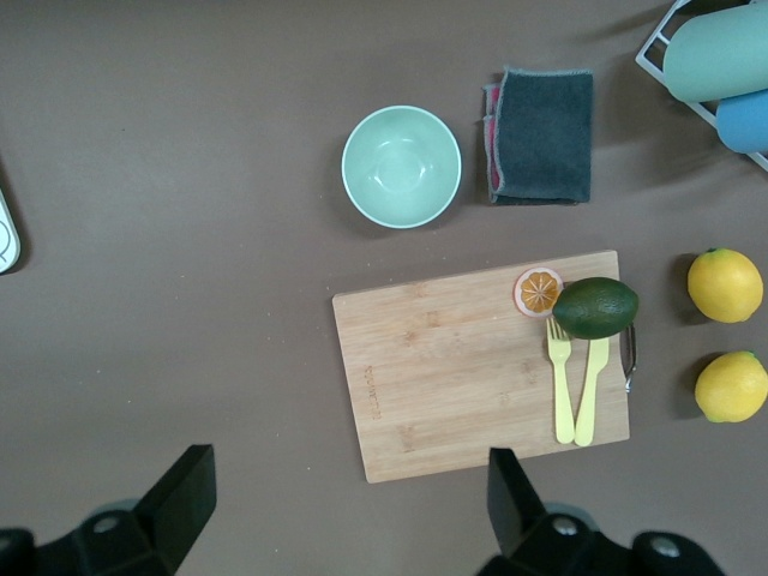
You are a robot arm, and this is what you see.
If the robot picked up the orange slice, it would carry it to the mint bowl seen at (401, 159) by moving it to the left in the frame.
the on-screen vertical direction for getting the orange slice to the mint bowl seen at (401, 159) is up
